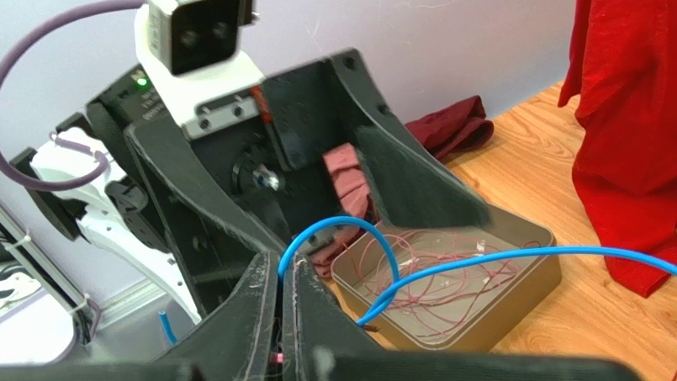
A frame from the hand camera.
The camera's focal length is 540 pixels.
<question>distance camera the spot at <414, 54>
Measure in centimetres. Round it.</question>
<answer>The camera is 83 centimetres from the spot at <414, 54>.</answer>
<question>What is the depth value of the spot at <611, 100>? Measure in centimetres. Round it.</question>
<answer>Estimated at 51 centimetres.</answer>
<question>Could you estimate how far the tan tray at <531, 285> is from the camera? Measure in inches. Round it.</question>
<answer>The camera is 22 inches from the tan tray at <531, 285>.</answer>
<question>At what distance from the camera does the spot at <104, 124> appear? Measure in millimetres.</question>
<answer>About 322 millimetres from the camera.</answer>
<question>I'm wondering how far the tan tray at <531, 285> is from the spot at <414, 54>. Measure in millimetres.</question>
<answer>I get 408 millimetres.</answer>
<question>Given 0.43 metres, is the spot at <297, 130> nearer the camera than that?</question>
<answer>Yes</answer>
